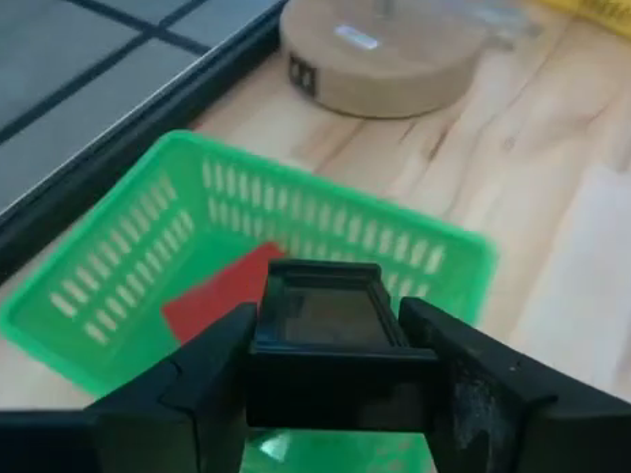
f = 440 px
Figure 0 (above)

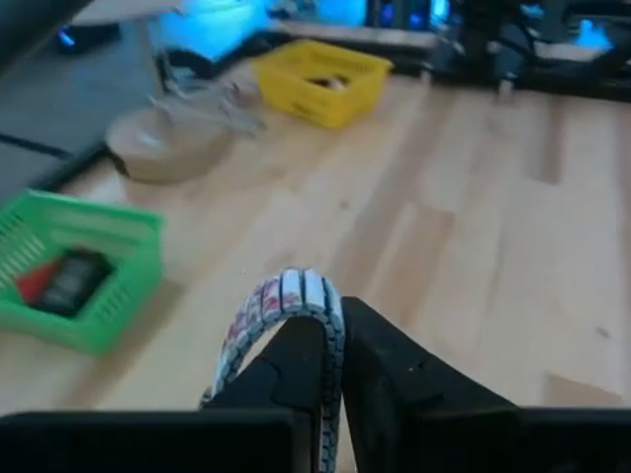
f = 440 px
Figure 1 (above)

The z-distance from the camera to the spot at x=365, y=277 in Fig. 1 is thirty-seven centimetres.
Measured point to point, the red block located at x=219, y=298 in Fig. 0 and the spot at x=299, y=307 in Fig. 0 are ten centimetres apart.
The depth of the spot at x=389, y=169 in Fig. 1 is forty-nine centimetres.
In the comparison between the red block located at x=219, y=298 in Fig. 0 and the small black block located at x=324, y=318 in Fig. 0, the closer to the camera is the small black block.
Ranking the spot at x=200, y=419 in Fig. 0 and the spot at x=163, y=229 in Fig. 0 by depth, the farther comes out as the spot at x=163, y=229 in Fig. 0.
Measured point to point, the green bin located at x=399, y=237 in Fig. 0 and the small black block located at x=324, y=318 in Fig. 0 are nine centimetres apart.
